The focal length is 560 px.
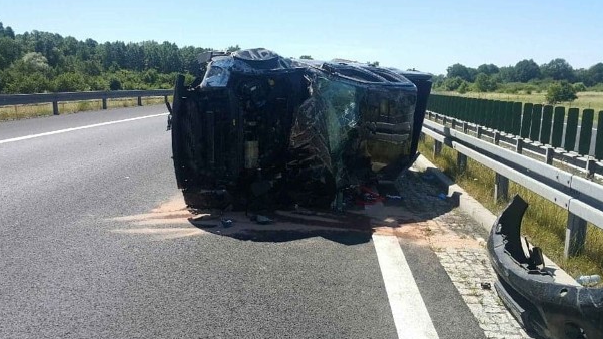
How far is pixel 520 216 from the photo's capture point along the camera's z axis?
14.7ft

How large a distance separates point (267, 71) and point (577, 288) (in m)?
4.53

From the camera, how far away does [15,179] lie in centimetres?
817

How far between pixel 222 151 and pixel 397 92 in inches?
93.3

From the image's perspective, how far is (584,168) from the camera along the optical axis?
6.86 meters

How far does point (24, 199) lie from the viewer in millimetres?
6985

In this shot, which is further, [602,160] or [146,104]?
[146,104]

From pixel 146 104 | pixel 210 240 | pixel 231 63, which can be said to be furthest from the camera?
pixel 146 104

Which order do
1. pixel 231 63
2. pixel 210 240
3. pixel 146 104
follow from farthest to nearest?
1. pixel 146 104
2. pixel 231 63
3. pixel 210 240

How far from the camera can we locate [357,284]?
442 centimetres

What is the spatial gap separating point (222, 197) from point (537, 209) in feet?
12.7

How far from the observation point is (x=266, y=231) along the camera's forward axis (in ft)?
19.8

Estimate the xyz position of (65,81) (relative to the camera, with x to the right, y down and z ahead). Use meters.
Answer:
(-19.44, -7.22, 46.49)

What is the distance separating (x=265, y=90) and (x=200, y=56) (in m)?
2.11

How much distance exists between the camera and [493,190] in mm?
8025

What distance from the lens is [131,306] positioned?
12.6 ft

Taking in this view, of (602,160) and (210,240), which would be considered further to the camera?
(602,160)

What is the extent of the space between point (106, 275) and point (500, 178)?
497 centimetres

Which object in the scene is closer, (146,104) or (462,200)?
(462,200)

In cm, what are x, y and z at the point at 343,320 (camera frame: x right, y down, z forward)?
(28, 100, 371)

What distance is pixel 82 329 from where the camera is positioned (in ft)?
11.4

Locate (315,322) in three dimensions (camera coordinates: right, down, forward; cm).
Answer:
(9, 100, 367)

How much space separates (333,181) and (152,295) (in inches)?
128
